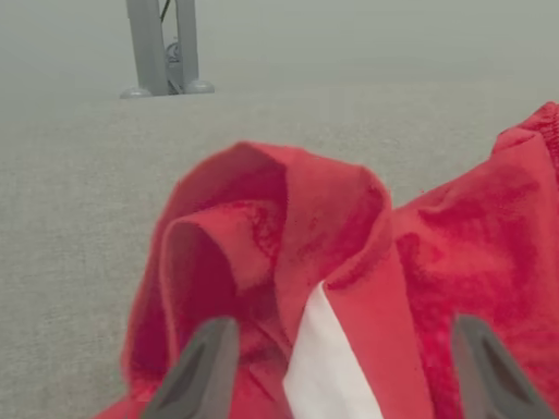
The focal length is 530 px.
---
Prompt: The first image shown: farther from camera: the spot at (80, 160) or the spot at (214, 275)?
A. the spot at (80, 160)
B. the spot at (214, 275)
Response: A

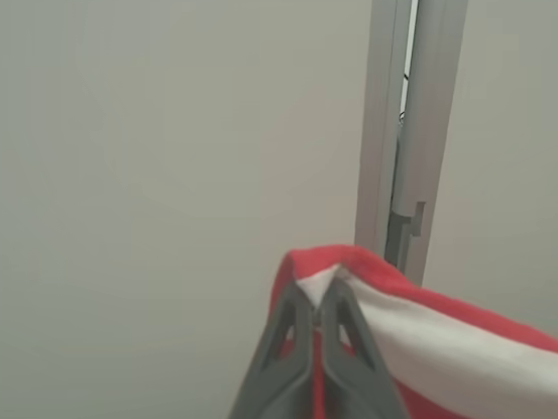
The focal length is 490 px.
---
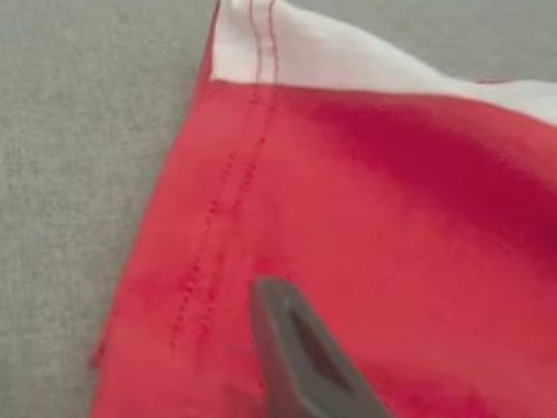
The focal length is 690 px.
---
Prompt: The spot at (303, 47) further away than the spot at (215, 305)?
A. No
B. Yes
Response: B

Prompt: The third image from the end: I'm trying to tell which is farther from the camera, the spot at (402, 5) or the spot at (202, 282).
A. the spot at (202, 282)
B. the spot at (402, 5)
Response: B

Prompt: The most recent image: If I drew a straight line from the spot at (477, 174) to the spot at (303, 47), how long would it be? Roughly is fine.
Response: 2 inches

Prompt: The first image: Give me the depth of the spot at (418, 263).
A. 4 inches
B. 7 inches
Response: B

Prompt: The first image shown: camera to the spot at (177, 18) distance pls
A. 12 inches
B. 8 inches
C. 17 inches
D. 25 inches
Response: D

